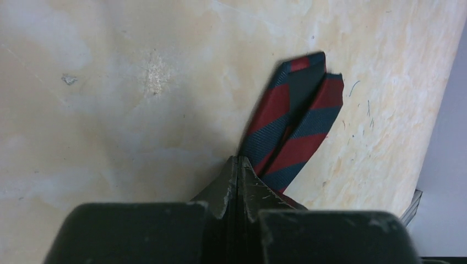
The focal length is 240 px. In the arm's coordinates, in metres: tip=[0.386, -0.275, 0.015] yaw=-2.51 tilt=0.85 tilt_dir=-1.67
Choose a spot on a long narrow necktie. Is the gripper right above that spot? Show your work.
Long narrow necktie: at (300, 104)
Spot straight below the gripper: (231, 159)
Error right in the image ≈ 0.056 m
Error up in the image ≈ 0.032 m
Image right, in the arm's axes = (cos(yaw), sin(yaw)) = (cos(-2.51), sin(-2.51)) = (-0.807, -0.590)
Image up, in the arm's axes = (-sin(yaw), cos(yaw)) = (0.590, -0.807)
Move = error right · image right + error up · image up = 0.056 · (-0.807, -0.590) + 0.032 · (0.590, -0.807) = (-0.026, -0.059) m
New position = tip + move = (0.386, -0.275) + (-0.026, -0.059) = (0.360, -0.334) m
Distance to move = √((-0.026)² + (-0.059)²) = 0.064 m
Lined up (within 0.02 m)? 0.064 ≥ 0.02, so no
